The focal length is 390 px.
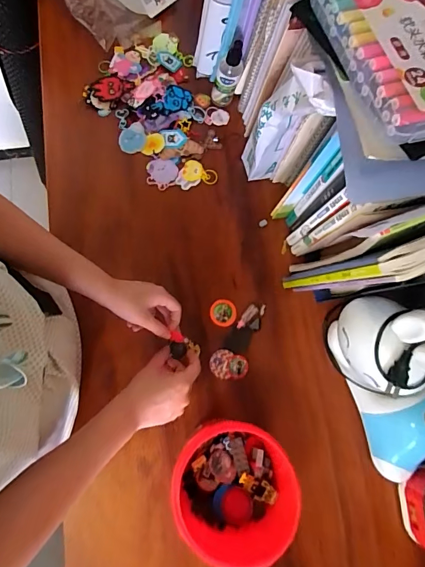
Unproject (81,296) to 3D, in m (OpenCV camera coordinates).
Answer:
(-0.201, 0.016, 0.574)

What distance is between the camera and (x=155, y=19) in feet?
2.11

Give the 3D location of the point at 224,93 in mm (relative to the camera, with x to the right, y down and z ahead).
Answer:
(19, -324, 618)

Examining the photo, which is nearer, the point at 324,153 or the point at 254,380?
the point at 324,153

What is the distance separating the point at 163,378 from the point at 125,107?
0.45 metres

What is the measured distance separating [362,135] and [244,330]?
1.096 feet

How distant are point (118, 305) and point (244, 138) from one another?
36.7 centimetres

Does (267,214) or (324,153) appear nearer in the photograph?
(324,153)

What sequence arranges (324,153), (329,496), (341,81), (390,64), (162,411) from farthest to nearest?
(329,496) → (162,411) → (324,153) → (341,81) → (390,64)

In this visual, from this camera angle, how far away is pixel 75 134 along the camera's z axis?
2.201 ft

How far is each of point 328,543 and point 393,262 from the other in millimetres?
420

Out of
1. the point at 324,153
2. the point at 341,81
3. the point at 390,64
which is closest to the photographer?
the point at 390,64

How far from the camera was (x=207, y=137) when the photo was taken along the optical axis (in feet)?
2.10

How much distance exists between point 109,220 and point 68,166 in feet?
0.56

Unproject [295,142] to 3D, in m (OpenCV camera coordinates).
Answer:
(0.115, -0.204, 0.541)

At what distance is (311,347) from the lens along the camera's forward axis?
62.1 cm

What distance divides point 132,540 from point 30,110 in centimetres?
92.2

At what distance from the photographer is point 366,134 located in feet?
1.15

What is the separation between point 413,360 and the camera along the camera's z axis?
0.49 metres

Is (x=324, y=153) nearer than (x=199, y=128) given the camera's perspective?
Yes

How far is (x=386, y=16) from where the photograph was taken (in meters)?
0.34

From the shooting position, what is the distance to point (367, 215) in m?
0.44

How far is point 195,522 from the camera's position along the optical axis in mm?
503
